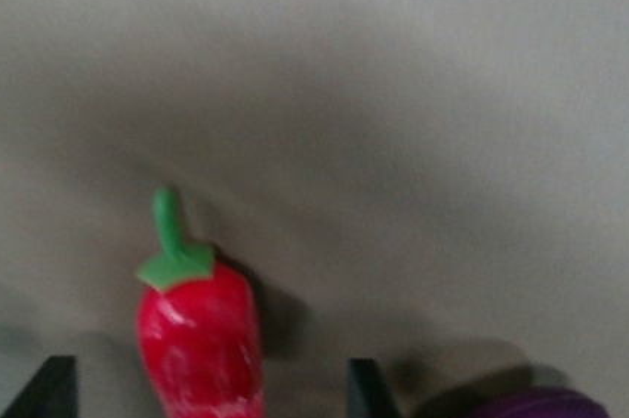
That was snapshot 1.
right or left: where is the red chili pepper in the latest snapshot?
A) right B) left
B
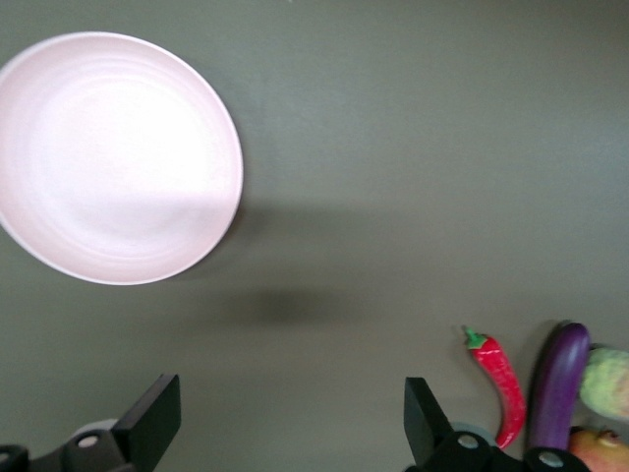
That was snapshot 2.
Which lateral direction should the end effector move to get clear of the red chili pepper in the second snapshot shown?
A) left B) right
A
